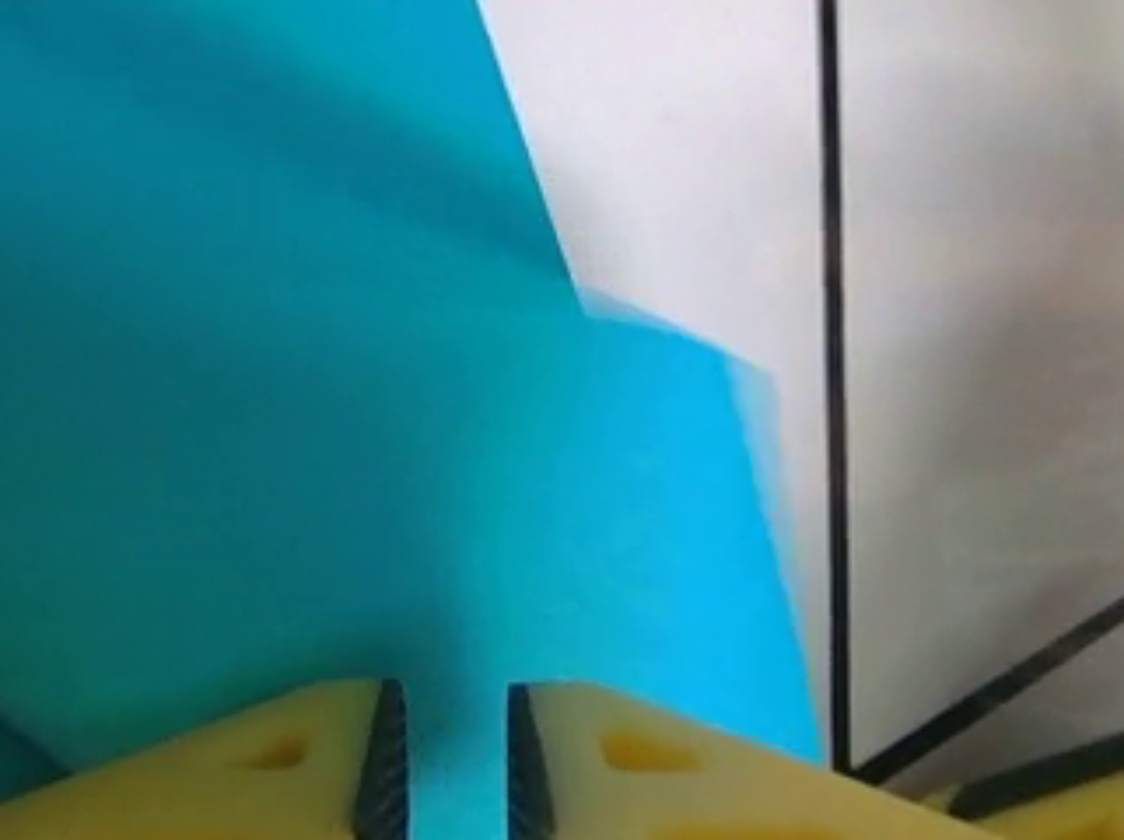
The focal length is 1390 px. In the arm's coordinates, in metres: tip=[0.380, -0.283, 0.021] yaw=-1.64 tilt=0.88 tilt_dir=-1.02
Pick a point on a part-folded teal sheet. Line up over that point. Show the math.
Part-folded teal sheet: at (5, 162)
Spot straight below the gripper: (389, 717)
Offset right in the picture ≈ -0.029 m
Offset up in the picture ≈ 0.038 m
Picture right, in the arm's axes = (cos(yaw), sin(yaw)) = (cos(-1.64), sin(-1.64)) = (-0.069, -0.998)
Picture up, in the arm's axes = (-sin(yaw), cos(yaw)) = (0.998, -0.069)
Move = offset right × picture right + offset up × picture up = -0.029 × (-0.069, -0.998) + 0.038 × (0.998, -0.069) = (0.040, 0.026) m
New position = tip + move = (0.380, -0.283) + (0.040, 0.026) = (0.420, -0.257) m
Length of the move = √(0.040² + 0.026²) = 0.048 m
Lined up before the move (within 0.02 m)? 0.048 ≥ 0.02, so no
